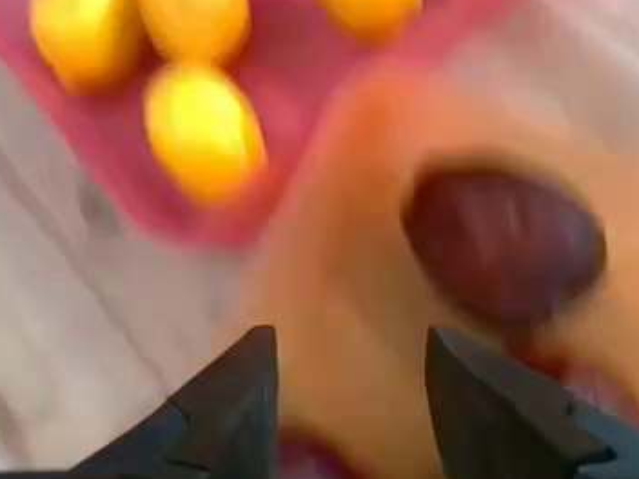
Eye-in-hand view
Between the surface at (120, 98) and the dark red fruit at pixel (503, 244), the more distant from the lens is the surface at (120, 98).
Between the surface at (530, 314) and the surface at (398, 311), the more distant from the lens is the surface at (398, 311).
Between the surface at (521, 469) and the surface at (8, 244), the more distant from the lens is the surface at (8, 244).
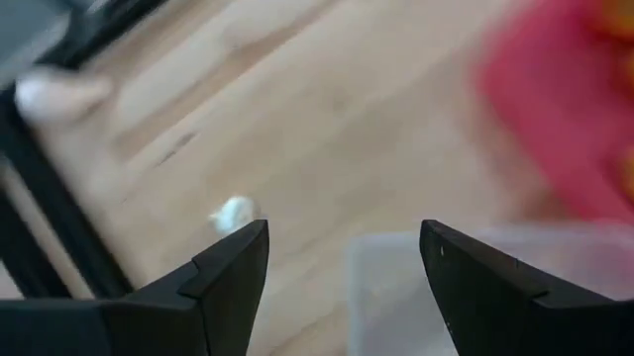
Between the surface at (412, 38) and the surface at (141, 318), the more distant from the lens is the surface at (412, 38).
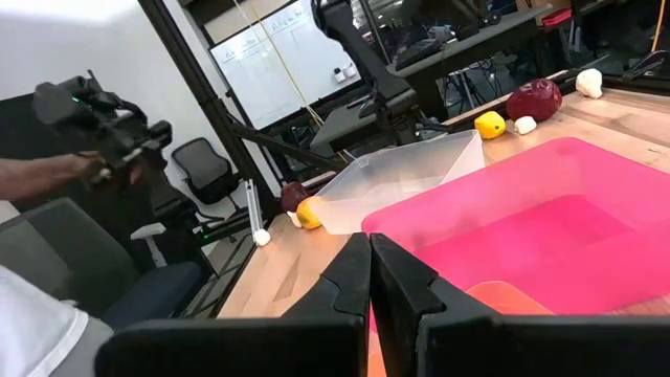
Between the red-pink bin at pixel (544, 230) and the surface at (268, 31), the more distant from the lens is the surface at (268, 31).
